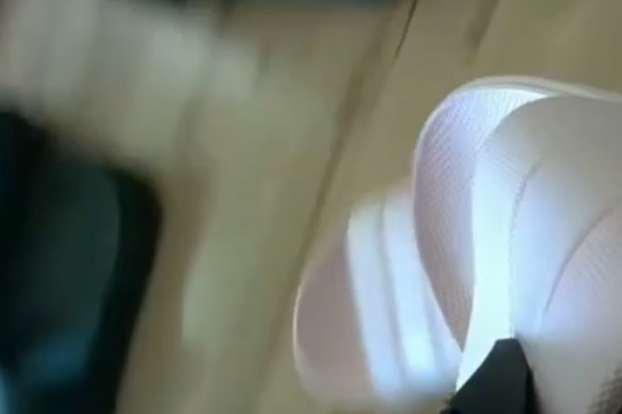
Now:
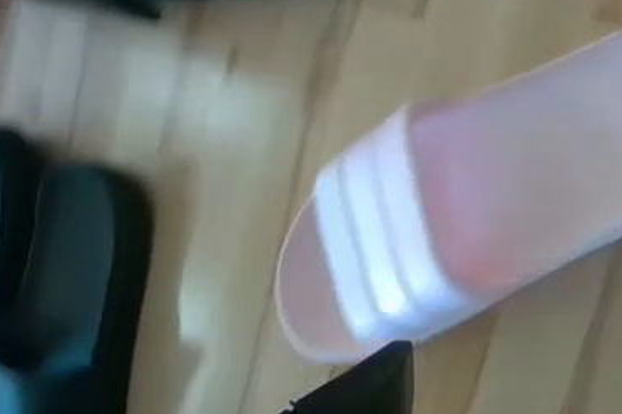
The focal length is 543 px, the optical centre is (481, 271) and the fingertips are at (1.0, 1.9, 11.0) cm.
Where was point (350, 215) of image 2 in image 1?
[387, 271]
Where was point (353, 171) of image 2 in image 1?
[394, 226]
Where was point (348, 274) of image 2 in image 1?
[377, 330]
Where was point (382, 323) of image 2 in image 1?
[406, 380]
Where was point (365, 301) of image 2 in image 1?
[391, 357]
